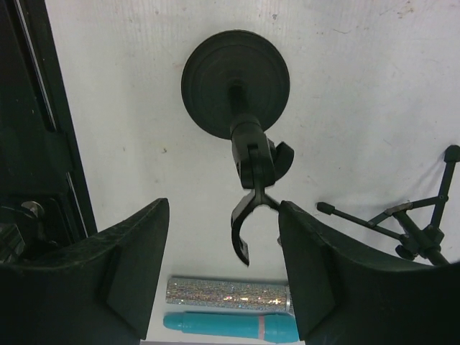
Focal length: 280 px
Input: is the robot hand on the right or left of the teal microphone in this shot? Answer in JSON.
Output: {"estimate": "left"}
Input: From the camera's view, to reach the small black tripod stand at (417, 242), which way must the teal microphone travel horizontally? Answer in JSON.
Output: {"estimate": "right"}
Input: In the picture, would the round-based stand at (235, 57) be moved right or left to get to the small black tripod stand at (417, 242)? Answer in JSON.
Output: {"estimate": "right"}
